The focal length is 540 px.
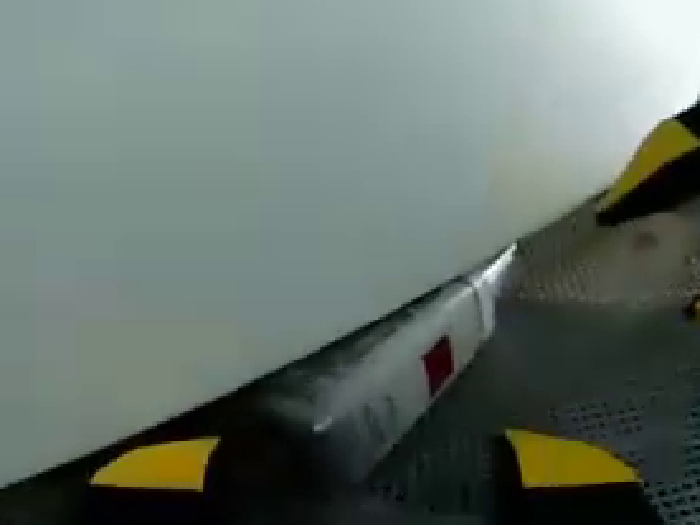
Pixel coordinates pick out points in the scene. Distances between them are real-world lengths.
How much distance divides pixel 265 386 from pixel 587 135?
16.1 cm

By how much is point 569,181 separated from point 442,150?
0.066 m

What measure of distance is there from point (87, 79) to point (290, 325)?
75mm

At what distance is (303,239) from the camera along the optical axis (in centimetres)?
13.3

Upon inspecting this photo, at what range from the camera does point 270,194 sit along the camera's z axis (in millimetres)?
129

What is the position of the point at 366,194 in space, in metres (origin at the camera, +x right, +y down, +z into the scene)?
(0.004, -0.018, 0.144)

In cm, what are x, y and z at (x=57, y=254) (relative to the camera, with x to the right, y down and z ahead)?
(-6.2, 0.0, 10.2)

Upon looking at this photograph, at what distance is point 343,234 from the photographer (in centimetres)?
13.9

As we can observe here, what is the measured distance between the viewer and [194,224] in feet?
0.390

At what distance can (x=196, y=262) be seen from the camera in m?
0.119

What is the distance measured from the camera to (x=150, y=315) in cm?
11.3

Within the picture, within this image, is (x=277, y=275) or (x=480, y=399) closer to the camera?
(x=277, y=275)

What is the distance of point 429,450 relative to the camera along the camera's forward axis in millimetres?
140

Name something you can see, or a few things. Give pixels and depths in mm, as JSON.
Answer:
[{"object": "white tube", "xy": [381, 374], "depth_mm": 131}]

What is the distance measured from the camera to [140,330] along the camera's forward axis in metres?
0.111

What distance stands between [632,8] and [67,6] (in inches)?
10.86

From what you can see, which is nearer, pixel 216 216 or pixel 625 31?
pixel 216 216

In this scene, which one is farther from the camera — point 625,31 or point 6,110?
point 625,31
